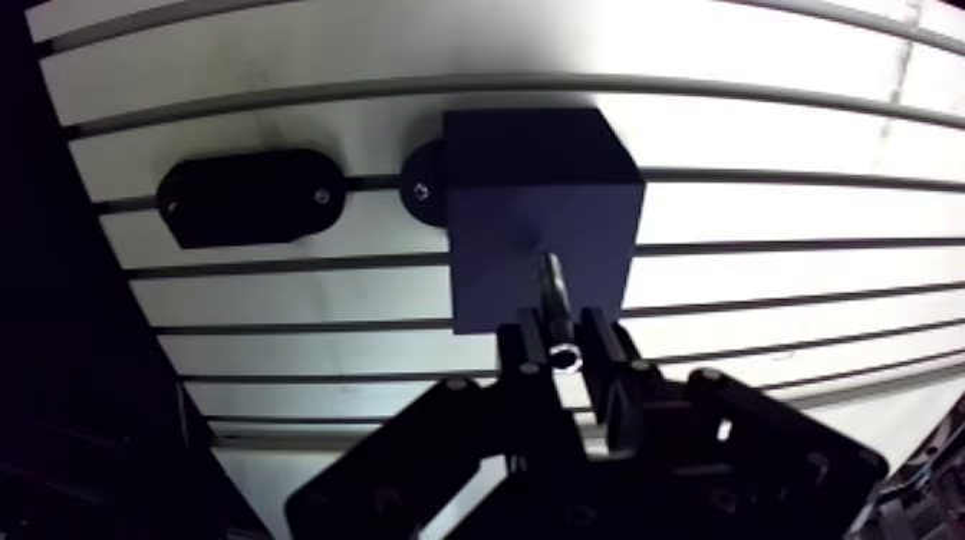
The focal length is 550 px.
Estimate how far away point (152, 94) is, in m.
0.229
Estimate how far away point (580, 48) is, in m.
0.228
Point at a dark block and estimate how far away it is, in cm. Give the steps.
Location: (544, 180)
Edge pixels: (448, 223), (637, 215)
Span in pixels = √((637 - 448)² + (223 - 215)²) = 189 px
Actual span ≈ 7.2 cm
Depth = focal length × actual span / span in pixels = 550 × 7.2 / 189 = 21.0 cm
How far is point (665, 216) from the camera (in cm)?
28.9
